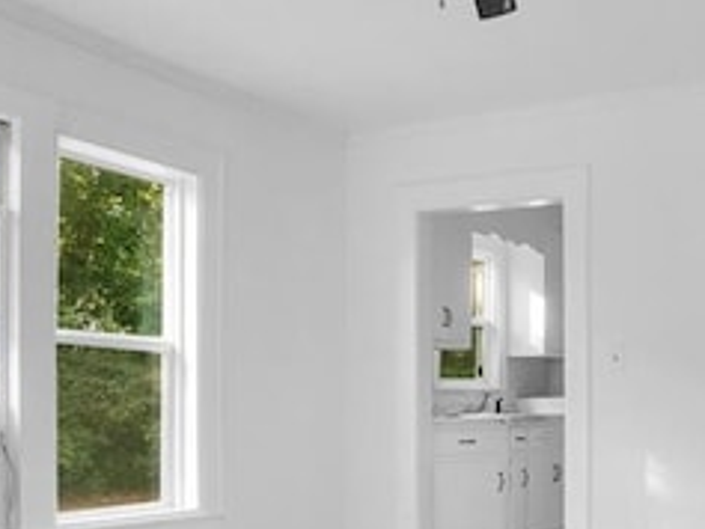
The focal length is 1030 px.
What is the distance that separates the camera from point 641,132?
17.1ft

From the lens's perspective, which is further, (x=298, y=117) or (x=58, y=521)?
(x=298, y=117)

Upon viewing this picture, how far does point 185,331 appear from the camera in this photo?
17.2ft

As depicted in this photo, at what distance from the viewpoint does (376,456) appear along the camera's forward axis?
5.99 metres

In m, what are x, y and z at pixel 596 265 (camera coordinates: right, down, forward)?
(1.27, 0.01, 5.28)

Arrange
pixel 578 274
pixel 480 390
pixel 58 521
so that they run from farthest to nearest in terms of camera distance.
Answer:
pixel 480 390
pixel 578 274
pixel 58 521

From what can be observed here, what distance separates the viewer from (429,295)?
6063 millimetres

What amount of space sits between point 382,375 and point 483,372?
1784mm

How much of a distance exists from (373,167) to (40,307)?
2363mm

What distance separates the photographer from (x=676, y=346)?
16.3 feet

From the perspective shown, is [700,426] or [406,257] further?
[406,257]

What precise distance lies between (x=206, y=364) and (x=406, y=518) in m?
1.52

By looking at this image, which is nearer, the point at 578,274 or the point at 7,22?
the point at 7,22

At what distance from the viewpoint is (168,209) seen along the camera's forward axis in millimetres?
5348

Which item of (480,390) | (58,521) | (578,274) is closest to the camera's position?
(58,521)

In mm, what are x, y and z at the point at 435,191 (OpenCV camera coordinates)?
(487, -403, 5932)

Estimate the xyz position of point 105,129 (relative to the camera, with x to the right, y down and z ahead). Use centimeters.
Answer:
(-109, -59, 486)

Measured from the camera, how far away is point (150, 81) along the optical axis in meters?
5.14

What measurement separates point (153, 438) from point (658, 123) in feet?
9.73

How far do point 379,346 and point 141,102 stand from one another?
195 cm

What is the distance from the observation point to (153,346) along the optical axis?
16.9 ft

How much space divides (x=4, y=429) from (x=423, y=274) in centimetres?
257

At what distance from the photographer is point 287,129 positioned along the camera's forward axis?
5.92 metres
